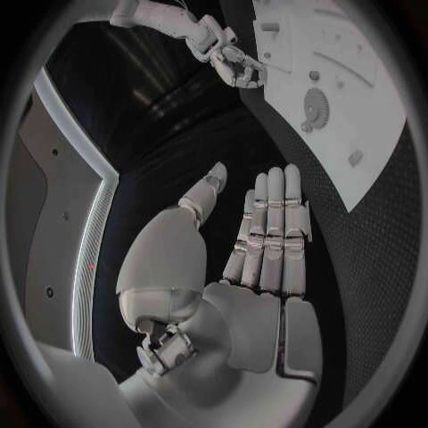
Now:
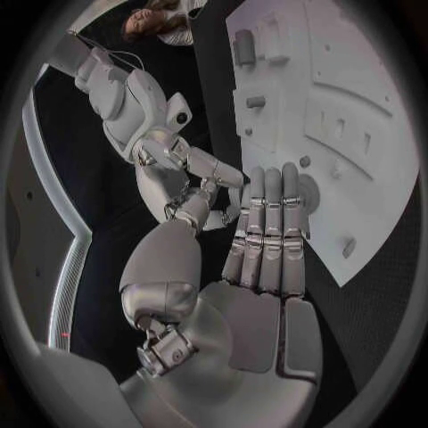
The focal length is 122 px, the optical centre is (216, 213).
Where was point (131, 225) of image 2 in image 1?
[157, 161]
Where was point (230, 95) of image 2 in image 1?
[251, 25]
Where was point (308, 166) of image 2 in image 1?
[318, 80]
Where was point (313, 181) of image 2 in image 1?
[322, 94]
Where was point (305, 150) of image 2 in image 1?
[314, 66]
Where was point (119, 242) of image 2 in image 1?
[146, 177]
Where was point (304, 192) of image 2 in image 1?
[315, 104]
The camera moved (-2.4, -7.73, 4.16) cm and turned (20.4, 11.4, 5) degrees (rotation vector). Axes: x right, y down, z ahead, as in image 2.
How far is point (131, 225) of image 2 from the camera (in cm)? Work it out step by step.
Match in image 1: (157, 161)
Lens distortion: too large to triangulate
Depth ≈ 121.4 cm
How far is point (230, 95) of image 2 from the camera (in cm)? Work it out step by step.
Match in image 1: (251, 25)
Lens distortion: too large to triangulate
Depth ≈ 30.3 cm
